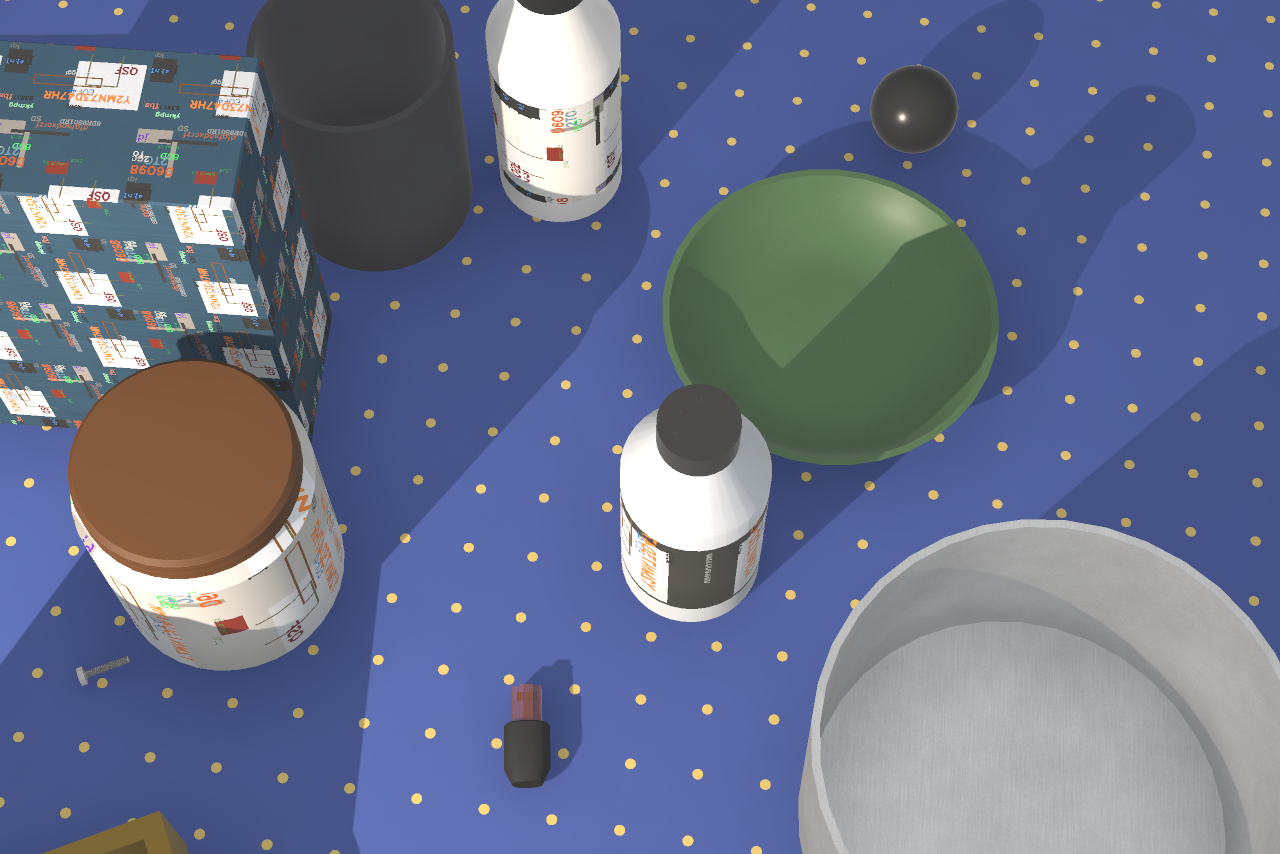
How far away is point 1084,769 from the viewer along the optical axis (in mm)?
787

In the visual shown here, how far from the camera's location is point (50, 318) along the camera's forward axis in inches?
30.03

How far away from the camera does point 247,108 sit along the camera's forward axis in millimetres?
698

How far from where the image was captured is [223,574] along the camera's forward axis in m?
0.73

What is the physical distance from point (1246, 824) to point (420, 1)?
1.478 feet

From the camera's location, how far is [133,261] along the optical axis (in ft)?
2.36

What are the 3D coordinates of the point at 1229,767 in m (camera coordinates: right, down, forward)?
(0.221, 0.128, 0.768)

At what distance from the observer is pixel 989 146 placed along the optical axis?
914mm

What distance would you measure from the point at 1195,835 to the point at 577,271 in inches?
13.52

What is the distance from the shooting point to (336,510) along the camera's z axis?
83.7 cm

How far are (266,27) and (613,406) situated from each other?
20.9 cm

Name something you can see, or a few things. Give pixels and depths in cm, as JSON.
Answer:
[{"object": "bottle", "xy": [693, 505], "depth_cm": 72.9}, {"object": "ball", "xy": [914, 109], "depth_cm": 88.0}]

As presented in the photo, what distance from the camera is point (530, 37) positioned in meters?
0.79

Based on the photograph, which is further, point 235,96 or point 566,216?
point 566,216

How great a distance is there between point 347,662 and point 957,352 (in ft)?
0.92

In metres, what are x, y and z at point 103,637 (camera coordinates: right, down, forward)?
(-0.213, 0.084, 0.813)

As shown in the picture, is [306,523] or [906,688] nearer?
[306,523]
